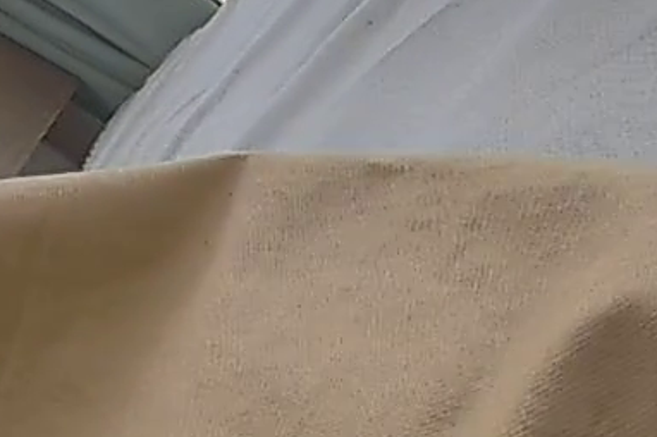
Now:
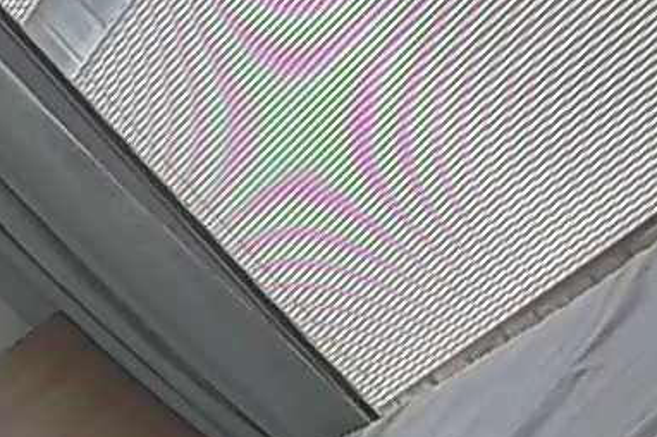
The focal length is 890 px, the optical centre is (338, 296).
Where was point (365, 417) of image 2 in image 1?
[216, 8]
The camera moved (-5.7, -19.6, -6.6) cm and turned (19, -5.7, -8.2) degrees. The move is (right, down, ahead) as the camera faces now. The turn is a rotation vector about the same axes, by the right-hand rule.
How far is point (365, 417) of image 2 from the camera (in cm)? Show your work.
Same point in image 1: (216, 8)
Lens distortion: too large to triangulate
Depth by eye ≈ 146.1 cm
